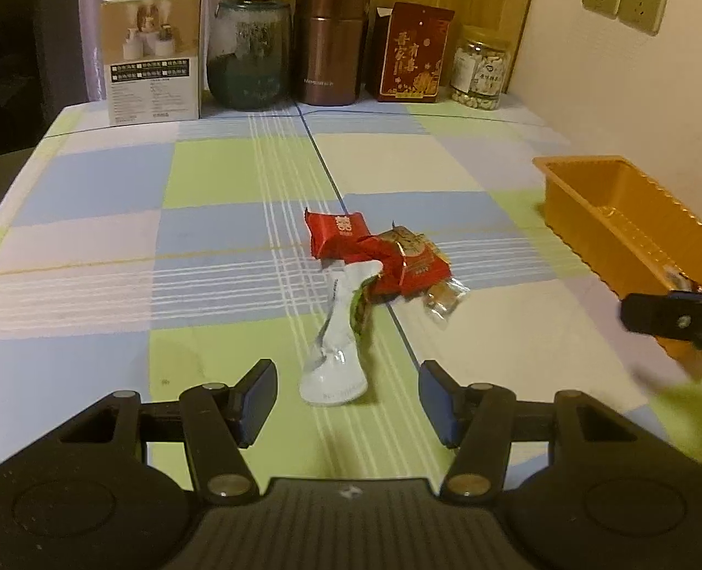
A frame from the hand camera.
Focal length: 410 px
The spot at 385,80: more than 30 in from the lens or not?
no

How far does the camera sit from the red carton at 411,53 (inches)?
It's roughly 22.0 in from the lens.

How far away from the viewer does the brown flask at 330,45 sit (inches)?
Roughly 20.3 in.

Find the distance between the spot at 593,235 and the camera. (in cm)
Roughly 34.5 cm from the viewpoint.

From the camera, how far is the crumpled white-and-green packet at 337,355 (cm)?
Somewhere near 25.6 cm.

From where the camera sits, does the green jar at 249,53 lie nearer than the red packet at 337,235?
no

